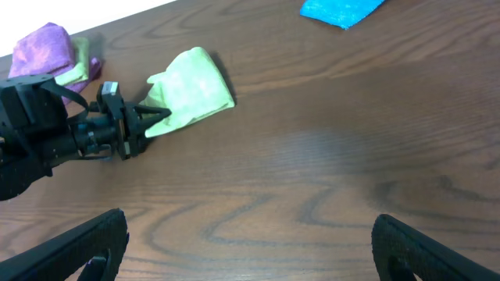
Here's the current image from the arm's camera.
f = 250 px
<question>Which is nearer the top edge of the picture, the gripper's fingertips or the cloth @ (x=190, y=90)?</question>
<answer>The cloth @ (x=190, y=90).</answer>
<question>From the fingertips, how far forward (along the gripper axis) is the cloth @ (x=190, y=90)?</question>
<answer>14.7 inches.</answer>
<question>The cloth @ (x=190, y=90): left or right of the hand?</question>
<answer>Left.</answer>
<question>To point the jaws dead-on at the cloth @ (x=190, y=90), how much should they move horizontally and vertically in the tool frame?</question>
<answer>Left: 4.1 inches; down: 1.5 inches.</answer>
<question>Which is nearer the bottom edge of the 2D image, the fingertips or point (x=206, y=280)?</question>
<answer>Point (x=206, y=280).</answer>
